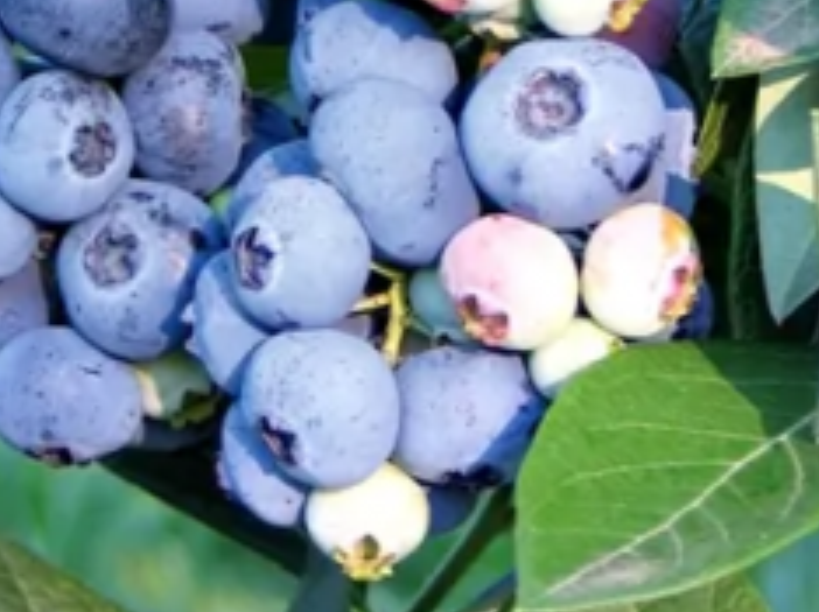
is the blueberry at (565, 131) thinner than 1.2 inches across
Yes.

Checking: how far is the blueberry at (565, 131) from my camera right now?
15.0 inches.

